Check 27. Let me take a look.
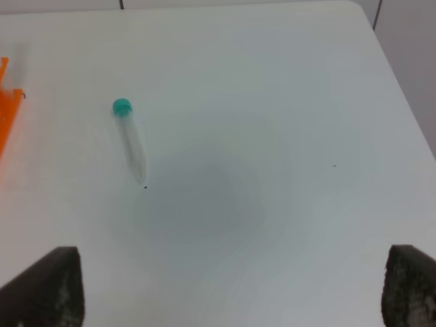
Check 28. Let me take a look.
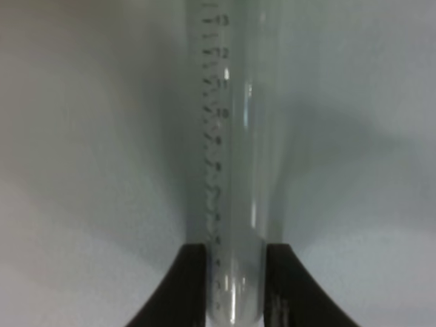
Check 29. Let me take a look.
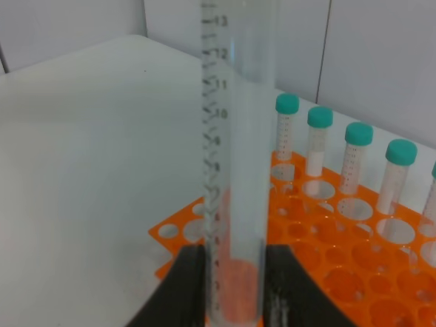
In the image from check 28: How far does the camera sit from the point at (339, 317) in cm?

8.3

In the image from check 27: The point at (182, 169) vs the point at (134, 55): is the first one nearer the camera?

Yep

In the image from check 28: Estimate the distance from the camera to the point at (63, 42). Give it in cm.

10.6

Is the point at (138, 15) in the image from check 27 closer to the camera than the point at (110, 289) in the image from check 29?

Nope

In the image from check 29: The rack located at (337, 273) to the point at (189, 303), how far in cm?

27.3

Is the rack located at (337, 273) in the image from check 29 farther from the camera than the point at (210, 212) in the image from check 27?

Nope

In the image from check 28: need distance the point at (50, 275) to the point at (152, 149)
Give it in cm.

4.6

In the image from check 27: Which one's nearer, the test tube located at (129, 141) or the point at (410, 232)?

point at (410, 232)

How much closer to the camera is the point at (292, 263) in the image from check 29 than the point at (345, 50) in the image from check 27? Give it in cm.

45.7

